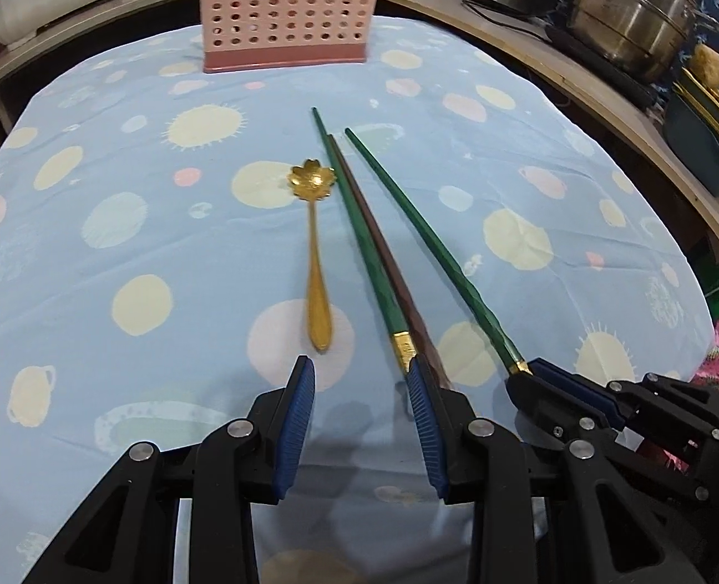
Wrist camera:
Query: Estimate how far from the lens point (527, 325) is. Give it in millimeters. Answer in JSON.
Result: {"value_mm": 176}
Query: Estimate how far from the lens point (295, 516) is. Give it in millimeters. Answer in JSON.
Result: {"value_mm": 114}
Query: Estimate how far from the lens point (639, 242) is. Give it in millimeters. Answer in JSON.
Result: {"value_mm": 242}
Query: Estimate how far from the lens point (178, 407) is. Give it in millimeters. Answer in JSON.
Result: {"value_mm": 129}
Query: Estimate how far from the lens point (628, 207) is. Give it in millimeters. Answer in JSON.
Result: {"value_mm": 271}
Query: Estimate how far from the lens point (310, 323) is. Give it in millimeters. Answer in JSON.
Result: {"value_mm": 158}
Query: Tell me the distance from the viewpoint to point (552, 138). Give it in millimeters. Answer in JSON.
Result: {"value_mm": 303}
